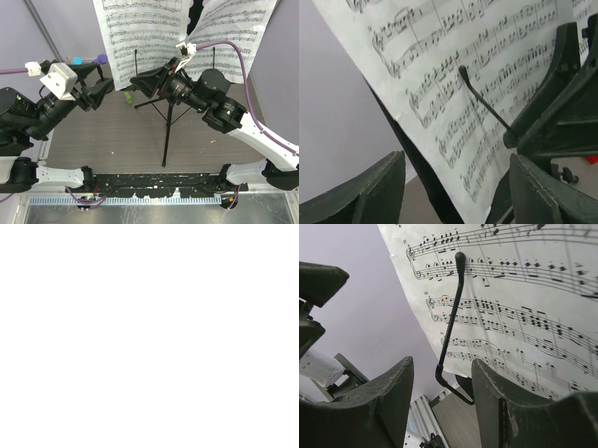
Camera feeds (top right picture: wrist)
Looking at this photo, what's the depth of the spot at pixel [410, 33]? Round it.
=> 21 centimetres
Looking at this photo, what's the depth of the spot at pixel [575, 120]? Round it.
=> 21 centimetres
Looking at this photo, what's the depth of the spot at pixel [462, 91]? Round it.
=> 25 centimetres
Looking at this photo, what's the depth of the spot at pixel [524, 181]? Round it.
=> 11 centimetres
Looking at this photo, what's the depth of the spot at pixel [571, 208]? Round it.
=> 7 centimetres
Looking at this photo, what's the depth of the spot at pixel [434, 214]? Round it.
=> 82 centimetres
